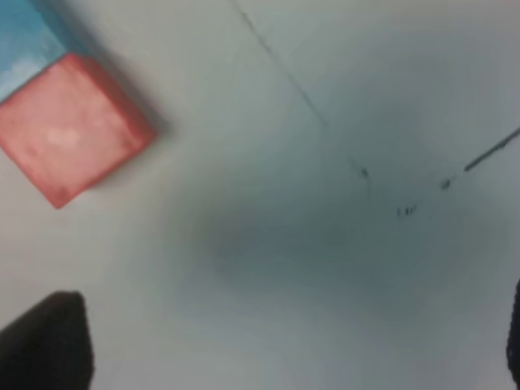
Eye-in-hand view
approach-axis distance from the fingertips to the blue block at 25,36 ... 9.6 centimeters
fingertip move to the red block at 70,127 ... Left: 7.2 centimeters / up: 1.3 centimeters / forward: 9.0 centimeters
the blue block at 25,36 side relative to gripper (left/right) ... Left
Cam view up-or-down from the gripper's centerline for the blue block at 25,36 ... Up
